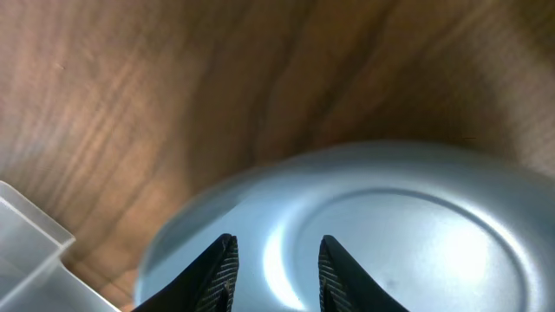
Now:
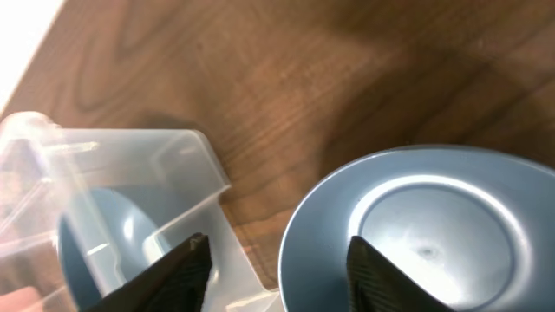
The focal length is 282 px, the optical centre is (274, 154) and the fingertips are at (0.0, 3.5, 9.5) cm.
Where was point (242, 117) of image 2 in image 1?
[38, 143]
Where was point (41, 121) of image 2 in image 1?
out of view
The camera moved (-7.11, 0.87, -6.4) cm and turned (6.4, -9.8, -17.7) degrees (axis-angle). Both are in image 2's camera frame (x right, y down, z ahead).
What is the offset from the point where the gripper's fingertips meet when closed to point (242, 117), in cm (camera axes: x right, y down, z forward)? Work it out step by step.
In image 1: (38, 143)
Lens distortion: small
Corrected for the turn = (38, 143) rotated by (-6.4, 9.8, 17.7) degrees = (119, 118)
Disparity in x = 119 - 242 = -123 px
Pixels from centre = 119 - 274 = -155 px
Depth = (focal length * move right - pixels from centre * move ahead) / disparity = (282 * (-7.11) - (-155) * (-6.4)) / (-123) = (-2005.02 - 992) / (-123) = -2997.02 / (-123) = 24.4 cm
Right of the camera = (x - centre x) * depth / focal length = (242 - 274) * 24.4 / 282 = -2.8 cm
Down from the camera = (y - centre y) * depth / focal length = (117 - 154) * 24.4 / 282 = -3.2 cm
From the fingertips = (right, down, depth) - fingertips = (-2.8, -3.2, 24.4) - (0.0, 3.5, 9.5) = (-2.8, -6.7, 14.9) cm
Between the fingers? no
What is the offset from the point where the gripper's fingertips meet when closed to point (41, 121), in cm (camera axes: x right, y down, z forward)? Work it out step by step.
In image 1: out of view, so can't triangulate
Estimated depth ~ 14.6 cm
Right of the camera ~ -12.3 cm
Down from the camera ~ -1.7 cm
From the fingertips = (right, down, depth) - fingertips = (-12.3, -1.7, 14.6) - (0.0, 3.5, 9.5) = (-12.3, -5.2, 5.1) cm
Between the fingers? no
